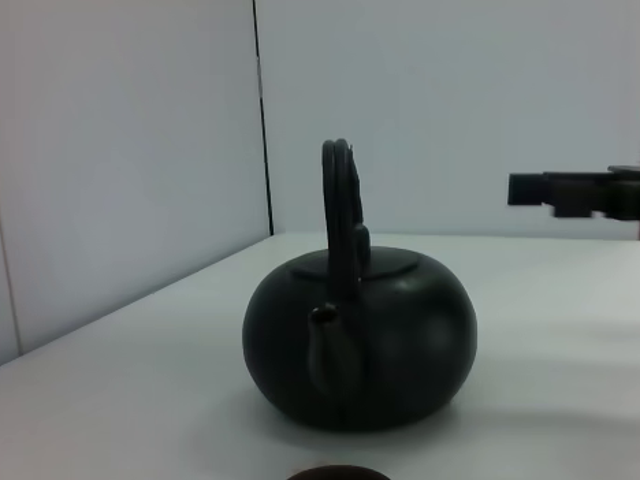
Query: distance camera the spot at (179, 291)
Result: 31.0 in
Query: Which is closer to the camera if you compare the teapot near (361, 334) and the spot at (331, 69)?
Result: the teapot near (361, 334)
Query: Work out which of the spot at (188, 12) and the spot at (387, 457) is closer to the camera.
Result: the spot at (387, 457)
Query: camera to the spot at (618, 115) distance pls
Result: 33.2 in
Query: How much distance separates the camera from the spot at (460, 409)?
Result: 19.1 in
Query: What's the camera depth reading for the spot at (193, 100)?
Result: 33.7 in
